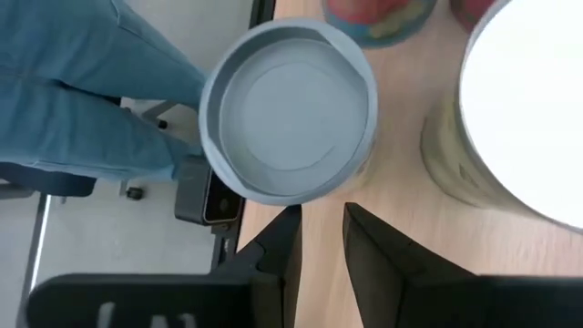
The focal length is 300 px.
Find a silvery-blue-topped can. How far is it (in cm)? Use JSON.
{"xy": [291, 108], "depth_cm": 10.2}
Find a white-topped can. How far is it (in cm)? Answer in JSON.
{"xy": [527, 108], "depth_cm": 6.9}
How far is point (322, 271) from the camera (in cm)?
17.9
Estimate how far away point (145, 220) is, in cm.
126.6
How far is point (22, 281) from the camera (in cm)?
148.5
